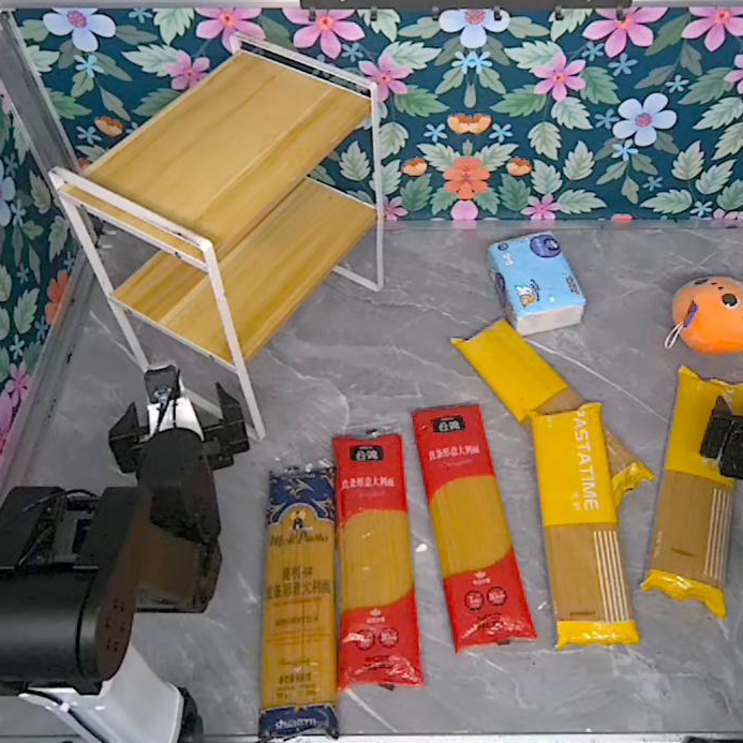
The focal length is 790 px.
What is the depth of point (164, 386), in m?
0.80
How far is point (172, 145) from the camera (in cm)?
85.5
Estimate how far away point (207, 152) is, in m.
0.85
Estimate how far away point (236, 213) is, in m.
0.79
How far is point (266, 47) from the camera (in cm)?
92.1
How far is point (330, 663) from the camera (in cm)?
82.1
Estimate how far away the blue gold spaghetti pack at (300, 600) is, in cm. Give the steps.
Real size ≈ 28.8 cm
Edge pixels: (300, 464), (300, 737)
Size in pixels = 737 - 464 = 273 px
Depth = focal length * real size / size in pixels = 790 * 28.8 / 273 = 83.3 cm
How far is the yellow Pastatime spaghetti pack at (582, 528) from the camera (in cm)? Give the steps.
Real size ≈ 27.7 cm
Edge pixels: (566, 406), (599, 651)
Size in pixels = sqrt((599 - 566)^2 + (651 - 406)^2) = 247 px
Depth = focal length * real size / size in pixels = 790 * 27.7 / 247 = 88.6 cm
